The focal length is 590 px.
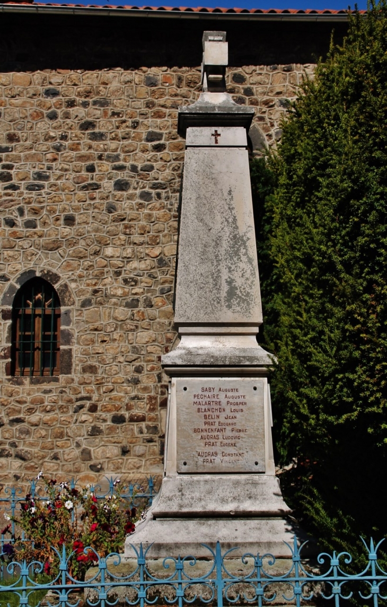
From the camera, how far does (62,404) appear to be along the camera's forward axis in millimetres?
8375

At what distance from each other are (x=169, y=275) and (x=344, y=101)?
4.80 m

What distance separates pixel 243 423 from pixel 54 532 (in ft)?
7.65

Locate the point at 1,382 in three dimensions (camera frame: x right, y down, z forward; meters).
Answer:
(-2.77, 1.13, 8.44)

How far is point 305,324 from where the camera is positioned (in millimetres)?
4004

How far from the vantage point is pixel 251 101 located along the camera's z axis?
9023 millimetres

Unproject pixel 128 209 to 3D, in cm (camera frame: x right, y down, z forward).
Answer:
(-97, -140, 877)

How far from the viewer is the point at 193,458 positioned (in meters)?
4.41

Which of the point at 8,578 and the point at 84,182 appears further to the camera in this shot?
the point at 84,182

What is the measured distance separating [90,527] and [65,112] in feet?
20.5

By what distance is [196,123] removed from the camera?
5047mm

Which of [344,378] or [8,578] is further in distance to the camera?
[8,578]

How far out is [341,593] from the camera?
382 cm

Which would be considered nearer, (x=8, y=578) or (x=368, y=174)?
(x=368, y=174)

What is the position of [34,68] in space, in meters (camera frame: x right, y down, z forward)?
(-2.42, -3.57, 8.92)

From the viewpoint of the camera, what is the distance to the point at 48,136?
8883 millimetres

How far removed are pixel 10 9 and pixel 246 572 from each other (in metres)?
8.04

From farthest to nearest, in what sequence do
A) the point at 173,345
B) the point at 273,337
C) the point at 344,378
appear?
1. the point at 173,345
2. the point at 273,337
3. the point at 344,378

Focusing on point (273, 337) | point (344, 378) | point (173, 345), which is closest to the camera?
point (344, 378)

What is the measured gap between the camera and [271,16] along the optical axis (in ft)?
27.7

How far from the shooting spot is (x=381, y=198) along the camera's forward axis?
362cm

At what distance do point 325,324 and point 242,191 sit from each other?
162cm

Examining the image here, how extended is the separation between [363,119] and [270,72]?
18.7 ft
